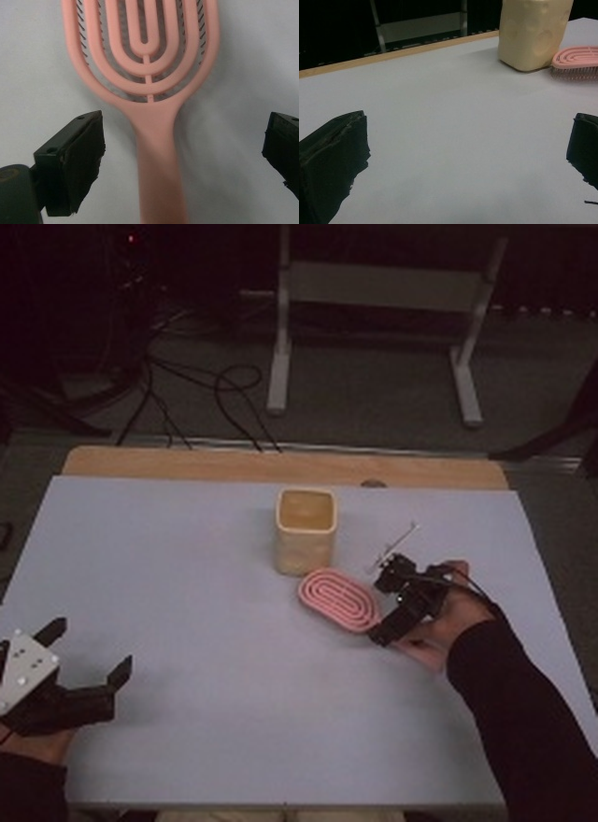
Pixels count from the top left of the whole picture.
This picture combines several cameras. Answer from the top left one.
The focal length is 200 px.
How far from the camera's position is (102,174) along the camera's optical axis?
0.131 m

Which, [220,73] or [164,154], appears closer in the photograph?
[164,154]

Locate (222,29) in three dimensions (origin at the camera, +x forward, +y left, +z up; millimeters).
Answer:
(129, -48, 54)

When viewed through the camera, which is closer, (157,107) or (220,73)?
(157,107)

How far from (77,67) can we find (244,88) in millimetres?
101

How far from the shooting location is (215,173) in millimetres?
129

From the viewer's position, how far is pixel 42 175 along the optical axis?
0.064m

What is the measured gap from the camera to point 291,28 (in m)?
0.127

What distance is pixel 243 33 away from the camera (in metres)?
0.128

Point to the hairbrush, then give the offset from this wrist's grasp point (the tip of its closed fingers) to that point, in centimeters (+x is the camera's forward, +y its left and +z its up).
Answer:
(154, 116), offset (-0.6, 1.4, 0.4)

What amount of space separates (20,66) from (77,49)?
0.057m

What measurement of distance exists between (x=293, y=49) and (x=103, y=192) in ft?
0.509

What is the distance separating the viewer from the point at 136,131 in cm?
10.7

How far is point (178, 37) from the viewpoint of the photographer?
10.1 centimetres

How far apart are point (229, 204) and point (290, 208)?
41mm

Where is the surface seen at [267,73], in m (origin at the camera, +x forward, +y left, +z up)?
(0.128, -0.078, 0.025)

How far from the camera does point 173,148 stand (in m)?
0.108
